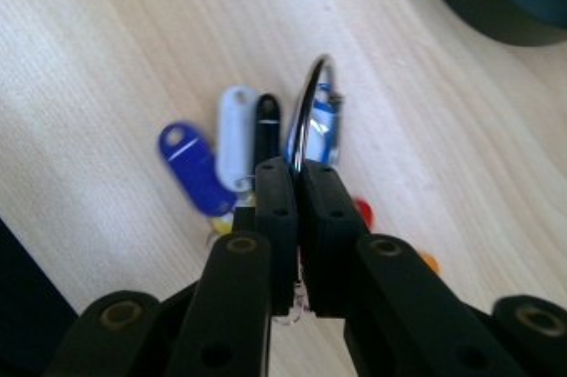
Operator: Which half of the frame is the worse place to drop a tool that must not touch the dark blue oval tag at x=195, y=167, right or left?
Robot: left
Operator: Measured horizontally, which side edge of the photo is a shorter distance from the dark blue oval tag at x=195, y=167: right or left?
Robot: left
